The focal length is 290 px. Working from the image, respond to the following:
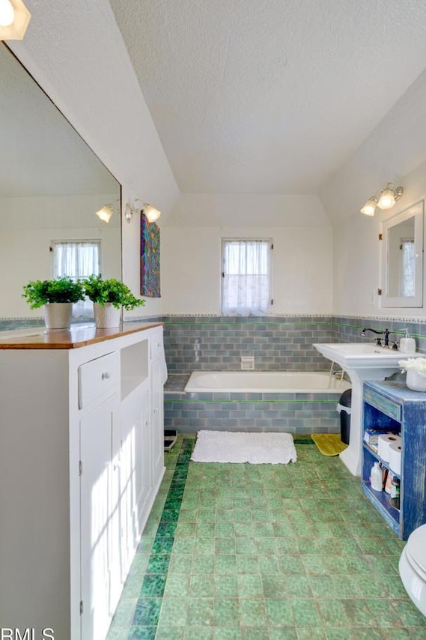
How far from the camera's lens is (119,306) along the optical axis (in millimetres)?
1761

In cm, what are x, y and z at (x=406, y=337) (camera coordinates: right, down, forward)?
(155, 14, 231)

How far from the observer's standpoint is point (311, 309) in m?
4.05

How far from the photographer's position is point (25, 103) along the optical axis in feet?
3.90

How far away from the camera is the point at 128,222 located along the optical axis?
103 inches

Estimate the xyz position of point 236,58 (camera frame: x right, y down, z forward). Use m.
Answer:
(0.13, -1.47, 1.59)

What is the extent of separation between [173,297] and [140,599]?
315 centimetres

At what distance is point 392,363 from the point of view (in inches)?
84.5

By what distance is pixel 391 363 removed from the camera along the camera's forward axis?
216 centimetres

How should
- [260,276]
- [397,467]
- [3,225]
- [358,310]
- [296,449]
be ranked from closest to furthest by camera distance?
[3,225] → [397,467] → [296,449] → [358,310] → [260,276]

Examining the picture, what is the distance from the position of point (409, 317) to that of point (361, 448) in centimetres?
112

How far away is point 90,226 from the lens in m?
1.82

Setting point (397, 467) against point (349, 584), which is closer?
point (349, 584)

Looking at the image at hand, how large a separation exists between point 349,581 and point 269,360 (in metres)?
2.70

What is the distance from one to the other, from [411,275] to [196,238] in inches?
103

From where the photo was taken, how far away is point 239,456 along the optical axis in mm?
2628

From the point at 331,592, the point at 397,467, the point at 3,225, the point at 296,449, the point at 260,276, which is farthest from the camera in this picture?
the point at 260,276

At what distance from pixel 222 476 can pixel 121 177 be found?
8.22 feet

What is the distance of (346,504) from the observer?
201 centimetres

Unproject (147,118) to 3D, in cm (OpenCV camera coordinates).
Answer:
(-48, -147, 210)

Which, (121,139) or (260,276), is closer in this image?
(121,139)

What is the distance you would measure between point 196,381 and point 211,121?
2.68 metres

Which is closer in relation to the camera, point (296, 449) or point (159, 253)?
point (296, 449)
